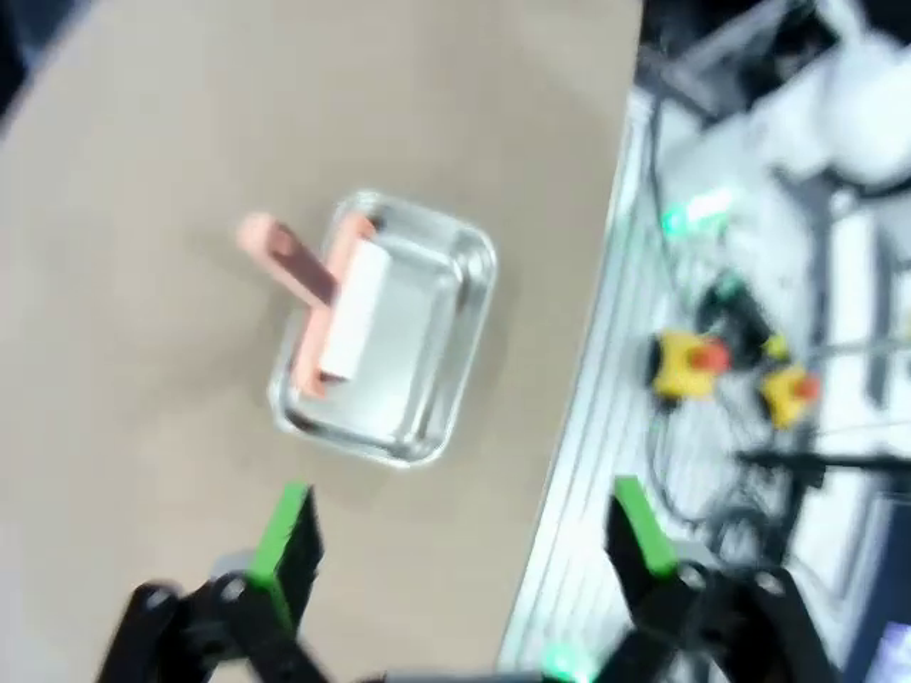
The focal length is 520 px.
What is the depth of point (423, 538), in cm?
40.5
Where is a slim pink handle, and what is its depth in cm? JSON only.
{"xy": [264, 238], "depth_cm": 23.8}
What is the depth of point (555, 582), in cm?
59.2
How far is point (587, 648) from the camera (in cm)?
59.4
